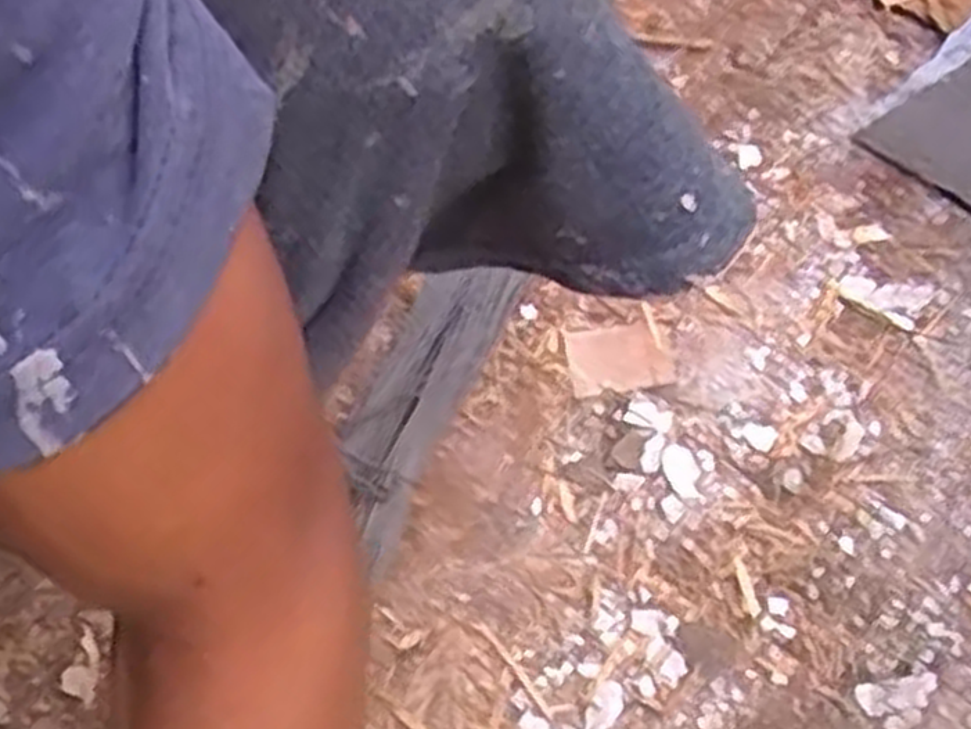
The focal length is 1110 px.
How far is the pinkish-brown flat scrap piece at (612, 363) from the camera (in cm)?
63.6
